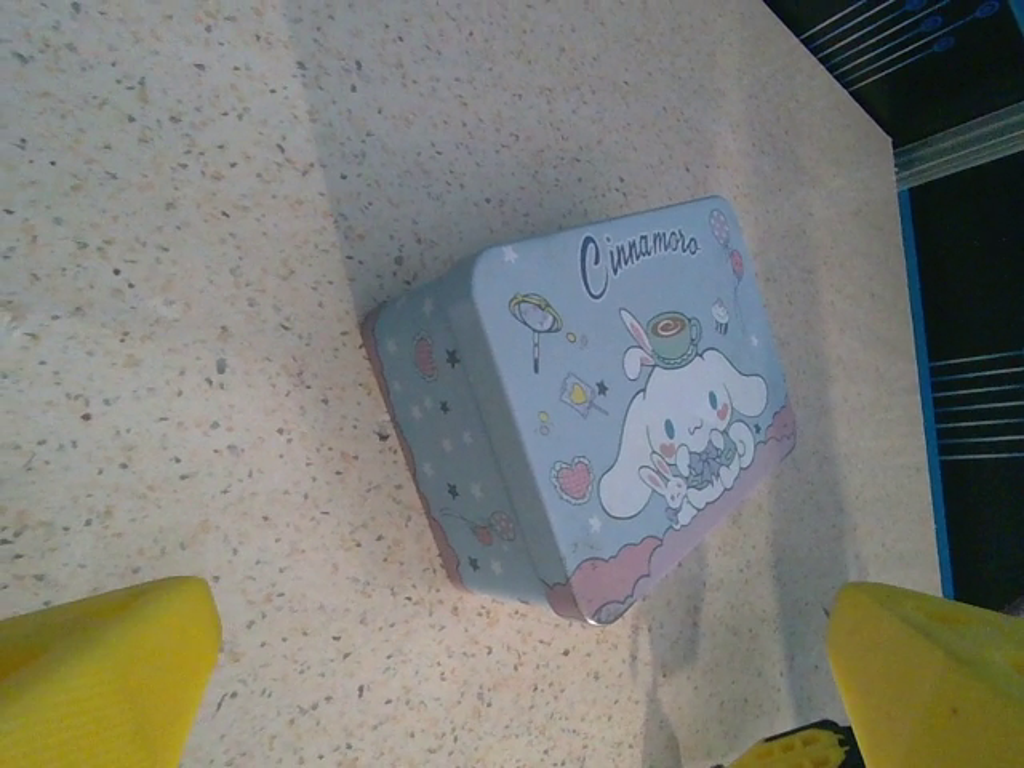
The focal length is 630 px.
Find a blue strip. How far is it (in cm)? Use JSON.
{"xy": [916, 320], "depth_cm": 72.6}
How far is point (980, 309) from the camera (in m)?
0.714
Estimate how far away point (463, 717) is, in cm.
24.9
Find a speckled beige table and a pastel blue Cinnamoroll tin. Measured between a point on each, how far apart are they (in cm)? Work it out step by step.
Speckled beige table: at (192, 240), depth ≈ 20.8 cm
Pastel blue Cinnamoroll tin: at (608, 400), depth ≈ 21.8 cm
Difference in the image plane ≈ 15.1 cm
Depth difference = 21.8 - 20.8 = 1.0 cm
Distance = sqrt(difference in the image plane^2 + depth difference^2) = sqrt(15.1^2 + 1.0^2) = 15.1 cm
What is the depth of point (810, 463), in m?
0.479
